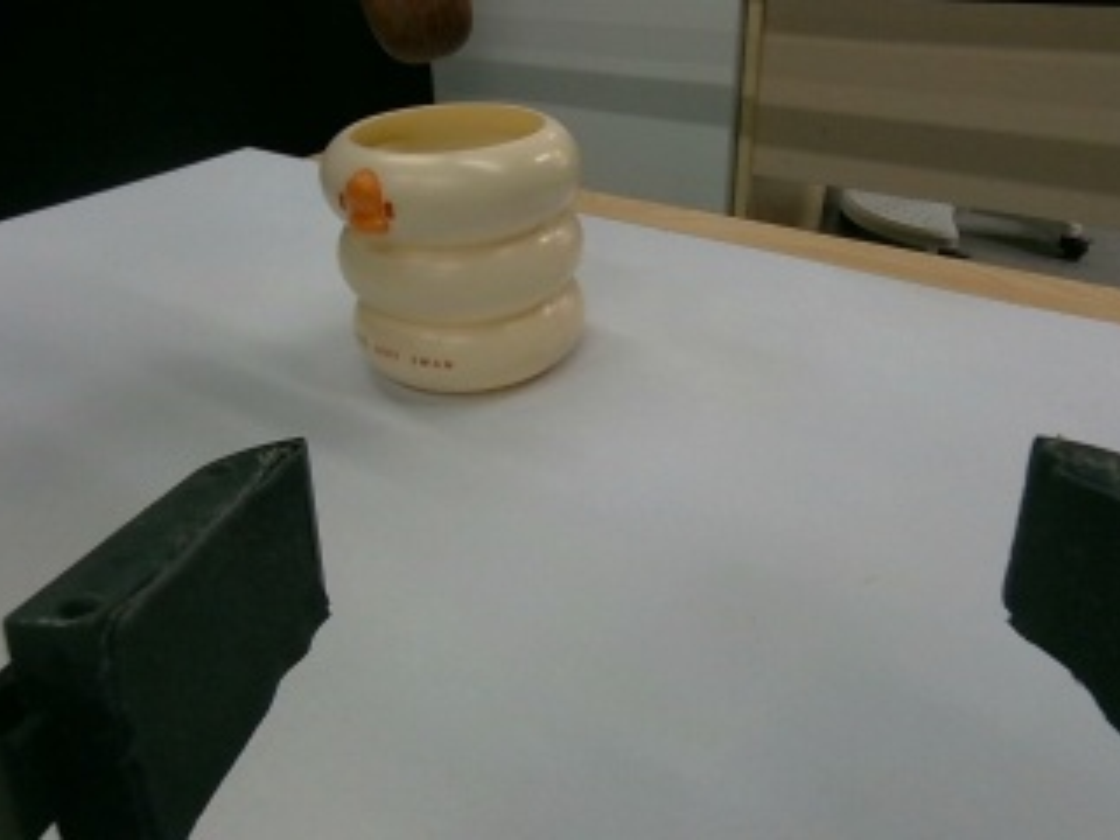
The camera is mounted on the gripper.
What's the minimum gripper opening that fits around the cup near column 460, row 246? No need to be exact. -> 0.09 meters
